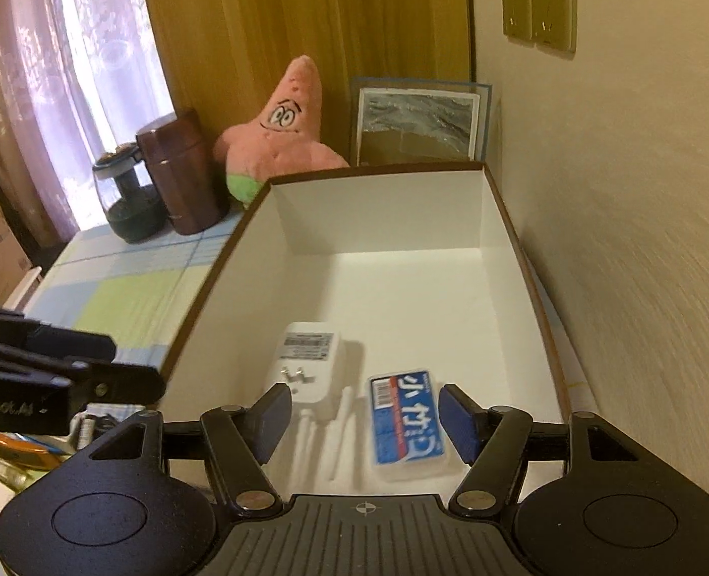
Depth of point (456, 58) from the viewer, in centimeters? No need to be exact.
50cm.
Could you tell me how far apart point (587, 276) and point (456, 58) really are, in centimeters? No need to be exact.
41cm.
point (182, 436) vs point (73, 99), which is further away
Point (73, 99).
